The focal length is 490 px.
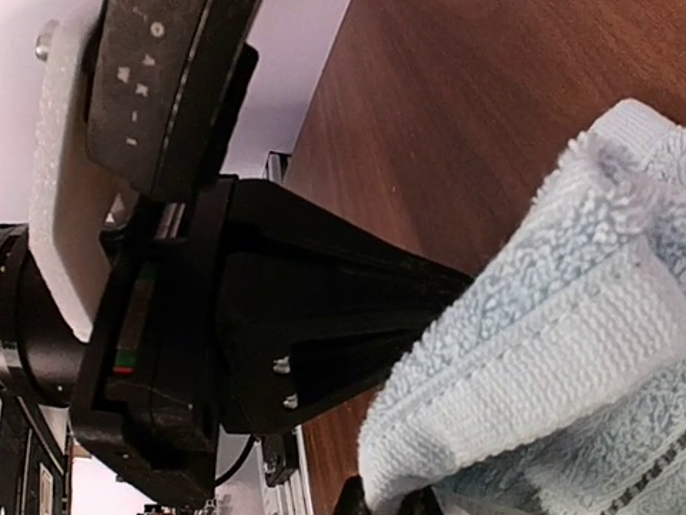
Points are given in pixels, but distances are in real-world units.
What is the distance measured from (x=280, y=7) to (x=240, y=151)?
15.6cm

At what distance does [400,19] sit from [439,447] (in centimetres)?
21.7

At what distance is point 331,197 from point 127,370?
0.214m

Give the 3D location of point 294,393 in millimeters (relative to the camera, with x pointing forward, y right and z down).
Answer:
(133, -14, 38)

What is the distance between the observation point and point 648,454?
7.0 cm

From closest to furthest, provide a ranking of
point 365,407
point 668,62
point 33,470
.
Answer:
point 668,62
point 365,407
point 33,470

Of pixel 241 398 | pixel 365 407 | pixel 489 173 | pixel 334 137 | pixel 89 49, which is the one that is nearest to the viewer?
pixel 89 49

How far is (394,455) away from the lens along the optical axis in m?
0.075

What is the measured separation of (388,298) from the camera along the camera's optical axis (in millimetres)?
121

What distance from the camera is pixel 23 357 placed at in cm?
11.4

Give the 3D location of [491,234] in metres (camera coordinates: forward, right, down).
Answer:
(0.146, 0.046, -0.007)

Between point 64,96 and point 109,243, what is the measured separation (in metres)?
0.058

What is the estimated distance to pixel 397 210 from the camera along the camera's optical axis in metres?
0.211

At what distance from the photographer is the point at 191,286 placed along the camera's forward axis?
0.108m

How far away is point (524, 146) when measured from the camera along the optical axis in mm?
134

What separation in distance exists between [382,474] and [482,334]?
0.031 metres

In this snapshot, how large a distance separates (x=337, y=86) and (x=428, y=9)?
12.0 cm

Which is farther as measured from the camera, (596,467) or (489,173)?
(489,173)

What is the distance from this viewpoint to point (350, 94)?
0.286m

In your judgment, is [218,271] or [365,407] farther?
[365,407]

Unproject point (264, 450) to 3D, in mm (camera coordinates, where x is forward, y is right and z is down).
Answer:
(363, -64, 153)

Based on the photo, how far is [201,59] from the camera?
0.062m
